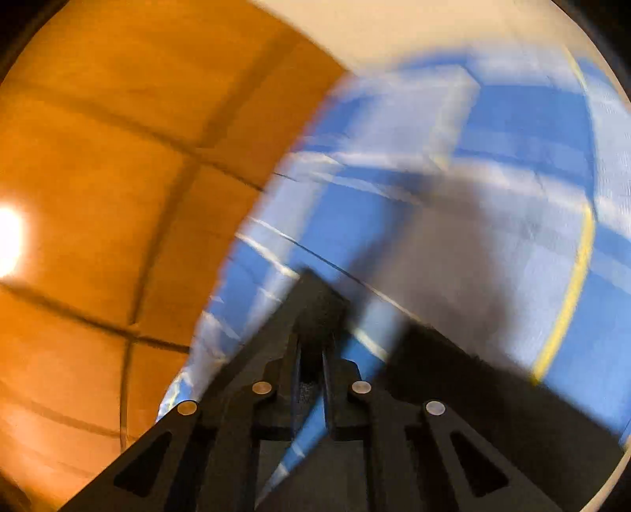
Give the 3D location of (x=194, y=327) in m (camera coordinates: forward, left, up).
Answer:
(0.429, 0.236, -0.110)

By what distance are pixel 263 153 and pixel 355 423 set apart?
0.43 metres

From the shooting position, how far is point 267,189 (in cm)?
42.6

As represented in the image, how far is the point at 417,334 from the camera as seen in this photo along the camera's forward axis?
0.582ft

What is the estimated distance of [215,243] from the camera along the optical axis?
1.335ft

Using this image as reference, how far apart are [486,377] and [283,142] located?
0.46 m

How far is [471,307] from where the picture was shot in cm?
15.4

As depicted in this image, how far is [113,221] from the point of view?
29.1 cm

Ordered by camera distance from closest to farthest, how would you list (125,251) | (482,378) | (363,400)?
(363,400) → (482,378) → (125,251)

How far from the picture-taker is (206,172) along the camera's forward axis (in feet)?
1.17

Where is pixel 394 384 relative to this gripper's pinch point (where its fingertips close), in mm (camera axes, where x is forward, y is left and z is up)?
(40, -62, -52)

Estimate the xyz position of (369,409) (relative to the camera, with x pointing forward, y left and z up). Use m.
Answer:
(0.068, -0.018, -0.044)

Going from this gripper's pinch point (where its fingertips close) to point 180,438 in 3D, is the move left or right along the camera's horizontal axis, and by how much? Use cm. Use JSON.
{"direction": "left", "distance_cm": 3.9}

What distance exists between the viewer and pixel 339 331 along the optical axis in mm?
229

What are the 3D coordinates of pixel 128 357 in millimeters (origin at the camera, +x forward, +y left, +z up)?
(362, 375, -172)

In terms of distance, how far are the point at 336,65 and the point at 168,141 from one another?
38.5 cm

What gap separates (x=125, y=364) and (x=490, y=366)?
575mm

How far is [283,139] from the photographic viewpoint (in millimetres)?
405

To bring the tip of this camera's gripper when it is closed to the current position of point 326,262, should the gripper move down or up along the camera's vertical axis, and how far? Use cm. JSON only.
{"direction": "up", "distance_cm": 4.7}

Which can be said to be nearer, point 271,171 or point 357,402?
point 357,402

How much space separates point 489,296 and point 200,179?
41.9 cm

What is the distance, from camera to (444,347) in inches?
6.19

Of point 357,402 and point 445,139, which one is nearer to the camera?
point 357,402

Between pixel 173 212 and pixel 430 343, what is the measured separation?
402 mm

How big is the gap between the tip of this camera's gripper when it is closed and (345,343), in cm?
9.8

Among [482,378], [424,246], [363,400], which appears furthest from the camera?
[424,246]

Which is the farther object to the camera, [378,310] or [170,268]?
[170,268]
